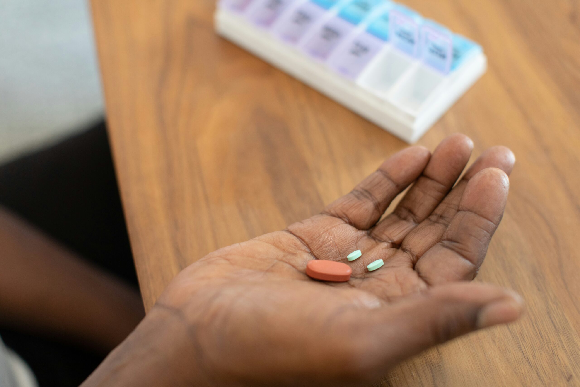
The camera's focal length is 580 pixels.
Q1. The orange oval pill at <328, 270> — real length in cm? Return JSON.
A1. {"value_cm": 2.0}

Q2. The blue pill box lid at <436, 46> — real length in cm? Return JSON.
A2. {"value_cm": 2.9}

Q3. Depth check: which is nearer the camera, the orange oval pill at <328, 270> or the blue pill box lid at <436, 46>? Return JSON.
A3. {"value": "orange oval pill"}

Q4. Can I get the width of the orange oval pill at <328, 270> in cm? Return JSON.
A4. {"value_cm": 0.9}

